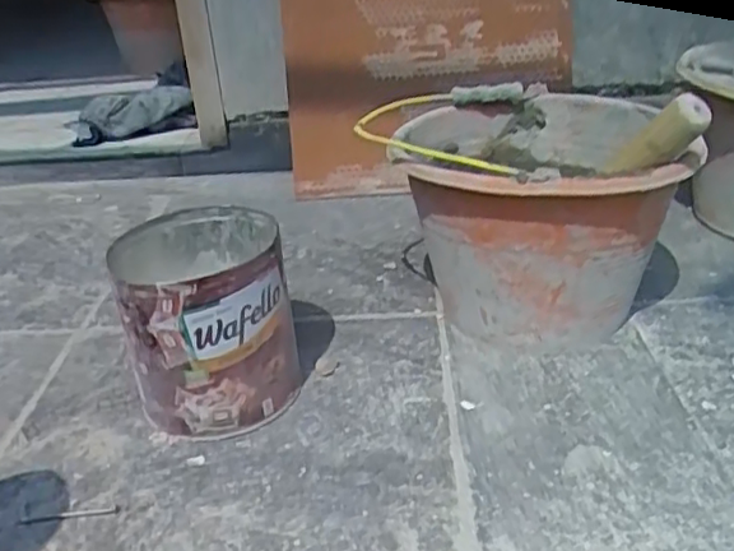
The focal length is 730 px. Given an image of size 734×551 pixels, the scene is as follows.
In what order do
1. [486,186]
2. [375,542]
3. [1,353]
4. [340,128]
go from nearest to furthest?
[375,542] < [486,186] < [1,353] < [340,128]

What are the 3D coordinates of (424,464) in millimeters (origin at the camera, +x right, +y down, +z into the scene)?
(47, 154, 599)

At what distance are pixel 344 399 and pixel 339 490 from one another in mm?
115

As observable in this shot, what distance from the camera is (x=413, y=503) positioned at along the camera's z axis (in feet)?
1.850

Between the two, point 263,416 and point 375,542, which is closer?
point 375,542

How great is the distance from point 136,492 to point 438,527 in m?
0.245

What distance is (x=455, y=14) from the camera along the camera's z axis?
1054 mm

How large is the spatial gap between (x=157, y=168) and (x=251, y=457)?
0.779 m

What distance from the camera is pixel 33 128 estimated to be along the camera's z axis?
59.29 inches

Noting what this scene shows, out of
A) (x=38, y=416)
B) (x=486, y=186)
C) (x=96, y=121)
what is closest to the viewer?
(x=486, y=186)

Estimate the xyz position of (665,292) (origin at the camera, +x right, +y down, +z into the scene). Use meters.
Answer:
(0.331, 0.019, 0.815)

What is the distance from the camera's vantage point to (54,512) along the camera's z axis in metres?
0.580

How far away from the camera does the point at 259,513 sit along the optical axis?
0.562 meters

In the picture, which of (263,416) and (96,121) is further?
(96,121)

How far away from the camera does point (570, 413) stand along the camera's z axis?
63.9 centimetres

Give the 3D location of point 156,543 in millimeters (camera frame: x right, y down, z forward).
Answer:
(-157, 199, 545)

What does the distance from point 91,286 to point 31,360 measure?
0.166 metres

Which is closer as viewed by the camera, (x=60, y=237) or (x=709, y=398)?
(x=709, y=398)

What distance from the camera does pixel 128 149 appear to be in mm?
1290

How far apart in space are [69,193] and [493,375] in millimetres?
871

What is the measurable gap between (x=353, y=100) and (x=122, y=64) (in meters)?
1.126

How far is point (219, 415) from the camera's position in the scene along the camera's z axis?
635 millimetres

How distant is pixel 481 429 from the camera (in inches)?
24.73
